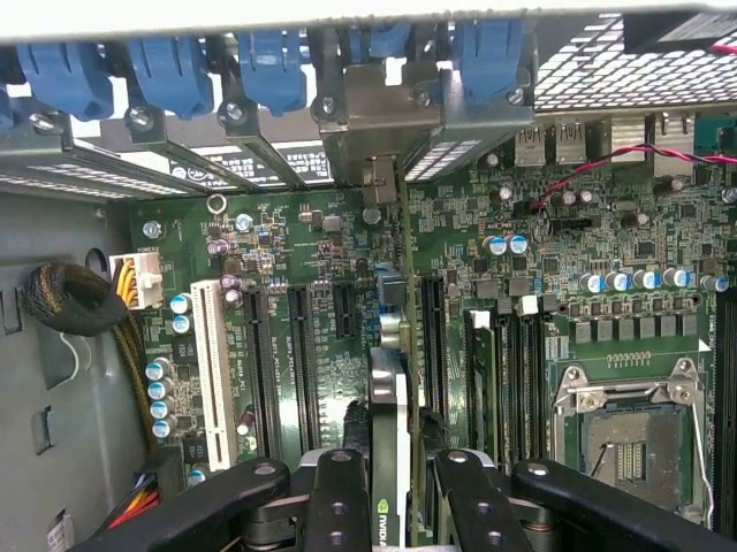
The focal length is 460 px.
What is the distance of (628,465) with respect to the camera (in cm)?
22.3

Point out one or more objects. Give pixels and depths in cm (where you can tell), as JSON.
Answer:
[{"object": "gpu", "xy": [388, 385]}, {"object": "processor socket", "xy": [632, 443], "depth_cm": 22.2}, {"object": "motherboard", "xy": [575, 219], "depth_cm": 20.7}]

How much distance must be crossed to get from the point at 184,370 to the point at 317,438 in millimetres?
70

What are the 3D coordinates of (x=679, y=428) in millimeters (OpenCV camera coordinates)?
(155, 73, 222)

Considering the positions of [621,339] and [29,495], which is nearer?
[29,495]

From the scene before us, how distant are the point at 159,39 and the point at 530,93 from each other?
76 mm

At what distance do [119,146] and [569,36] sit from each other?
0.109 m

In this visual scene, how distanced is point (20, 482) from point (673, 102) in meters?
0.264

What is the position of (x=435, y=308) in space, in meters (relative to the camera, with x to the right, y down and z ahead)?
(0.032, 0.013, 0.210)

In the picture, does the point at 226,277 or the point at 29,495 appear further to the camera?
the point at 226,277

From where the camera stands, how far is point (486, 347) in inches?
7.73

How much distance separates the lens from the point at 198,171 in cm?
15.1

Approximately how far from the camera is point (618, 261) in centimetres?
21.5

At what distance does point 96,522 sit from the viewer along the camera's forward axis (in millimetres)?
178

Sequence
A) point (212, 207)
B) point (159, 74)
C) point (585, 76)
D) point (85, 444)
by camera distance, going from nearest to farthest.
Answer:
point (159, 74) < point (585, 76) < point (85, 444) < point (212, 207)

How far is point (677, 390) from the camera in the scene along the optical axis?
219 mm

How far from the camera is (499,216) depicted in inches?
8.23

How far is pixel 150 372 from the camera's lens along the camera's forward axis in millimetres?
205
